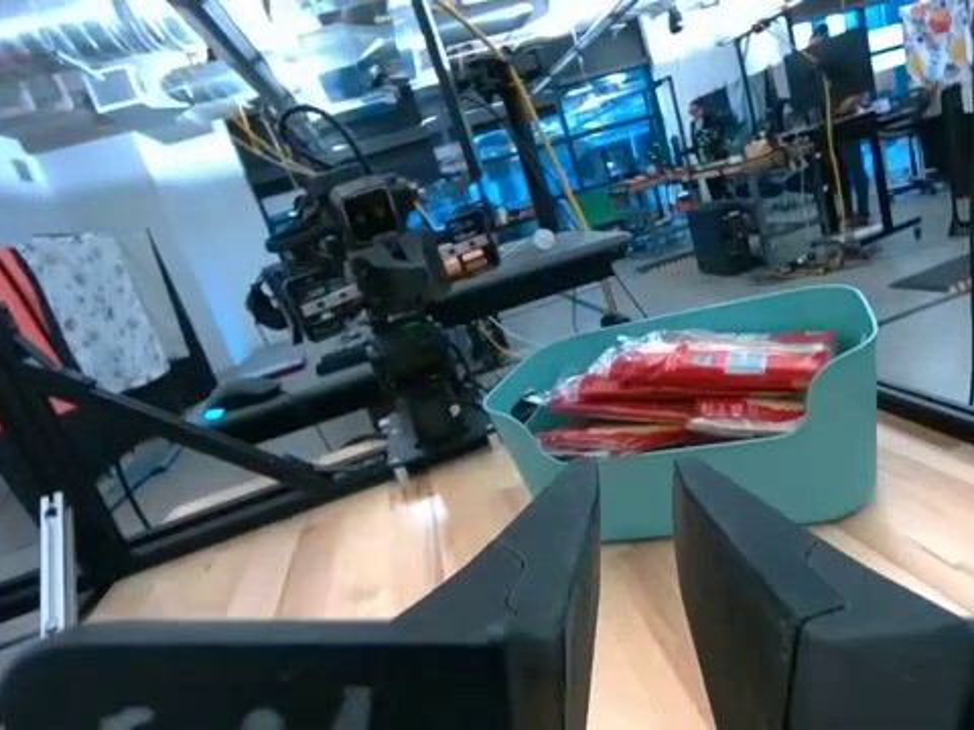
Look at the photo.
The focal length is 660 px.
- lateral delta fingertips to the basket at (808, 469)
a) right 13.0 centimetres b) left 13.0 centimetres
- a
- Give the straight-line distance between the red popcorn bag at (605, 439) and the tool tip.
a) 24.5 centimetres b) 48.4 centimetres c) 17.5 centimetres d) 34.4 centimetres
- d
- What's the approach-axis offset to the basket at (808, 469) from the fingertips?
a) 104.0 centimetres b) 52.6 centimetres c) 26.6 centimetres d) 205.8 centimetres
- c
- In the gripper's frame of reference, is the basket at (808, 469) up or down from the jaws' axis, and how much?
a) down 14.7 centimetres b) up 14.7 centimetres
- a
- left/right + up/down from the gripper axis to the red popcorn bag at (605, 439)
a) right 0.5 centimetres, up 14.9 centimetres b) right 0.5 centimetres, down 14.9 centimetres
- b
